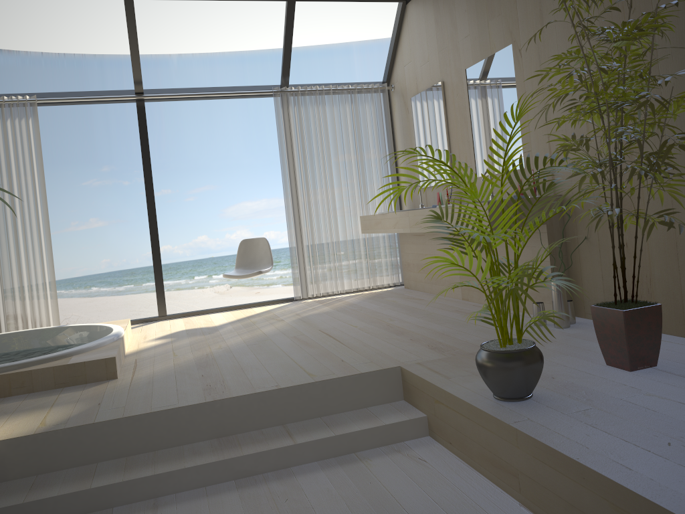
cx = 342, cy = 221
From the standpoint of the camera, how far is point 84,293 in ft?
47.7

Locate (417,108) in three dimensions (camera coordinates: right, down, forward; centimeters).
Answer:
(70, -106, 556)

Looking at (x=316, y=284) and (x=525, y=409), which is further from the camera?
(x=316, y=284)

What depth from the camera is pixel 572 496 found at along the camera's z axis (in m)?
1.74

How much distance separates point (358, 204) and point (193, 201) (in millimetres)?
10445

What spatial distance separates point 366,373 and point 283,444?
569mm

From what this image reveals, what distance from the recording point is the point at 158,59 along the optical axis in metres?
15.4

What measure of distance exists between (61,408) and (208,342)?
1385mm

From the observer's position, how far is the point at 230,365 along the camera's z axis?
3.38m

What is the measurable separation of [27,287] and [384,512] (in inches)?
166

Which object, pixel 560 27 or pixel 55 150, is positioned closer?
pixel 560 27

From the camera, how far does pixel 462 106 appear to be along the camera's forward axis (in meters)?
4.80

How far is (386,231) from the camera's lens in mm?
5223

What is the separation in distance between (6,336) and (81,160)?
36.4ft

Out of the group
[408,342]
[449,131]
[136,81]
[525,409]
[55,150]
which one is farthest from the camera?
[55,150]

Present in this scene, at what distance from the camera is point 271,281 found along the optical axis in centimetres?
1595

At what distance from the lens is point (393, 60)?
600cm

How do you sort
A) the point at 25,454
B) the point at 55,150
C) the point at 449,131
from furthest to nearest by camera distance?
the point at 55,150
the point at 449,131
the point at 25,454

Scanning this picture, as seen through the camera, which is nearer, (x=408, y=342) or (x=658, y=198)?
(x=658, y=198)

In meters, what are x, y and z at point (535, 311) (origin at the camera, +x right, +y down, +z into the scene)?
(1.16, 0.54, 3.57)

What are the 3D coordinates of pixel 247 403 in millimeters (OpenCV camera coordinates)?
(-441, 840, 2738)

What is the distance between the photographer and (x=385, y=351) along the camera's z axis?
331cm

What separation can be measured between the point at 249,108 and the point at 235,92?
10556 mm
